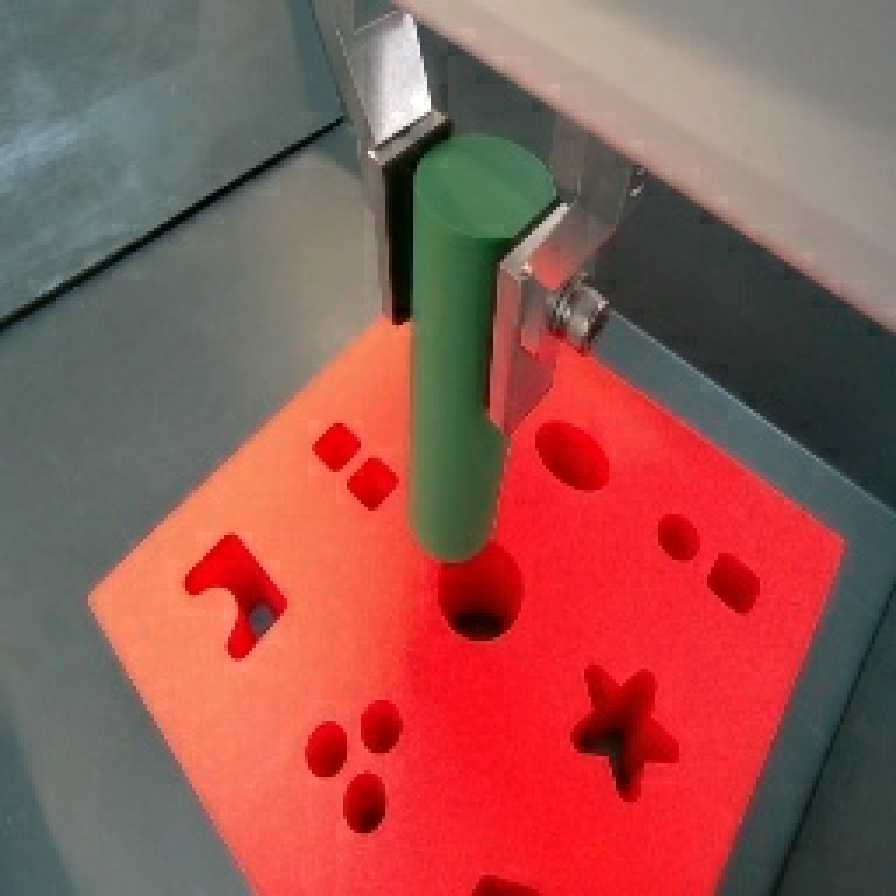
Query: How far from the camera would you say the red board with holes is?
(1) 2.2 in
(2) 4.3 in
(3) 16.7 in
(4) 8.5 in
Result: 4
